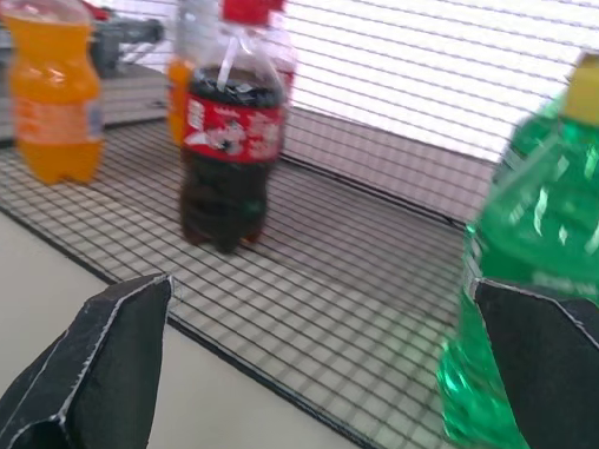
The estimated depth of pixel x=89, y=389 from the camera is 2.4 inches.
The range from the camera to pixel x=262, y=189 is 12.6 inches.
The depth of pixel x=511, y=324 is 3.5 inches.
